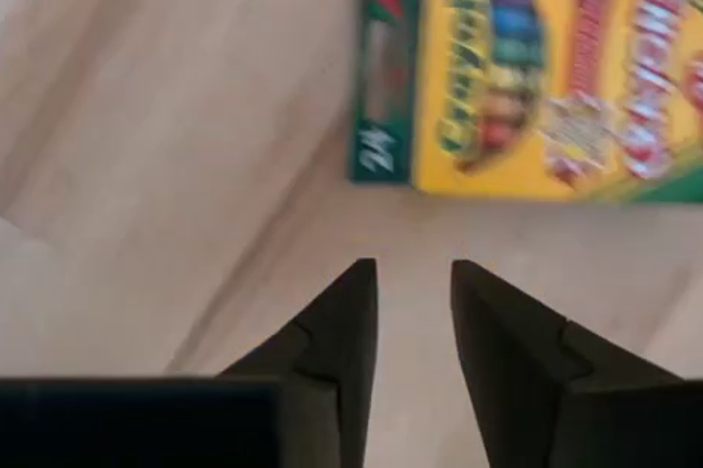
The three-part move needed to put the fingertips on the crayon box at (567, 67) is 4 centimetres right, 4 centimetres up and 4 centimetres forward.
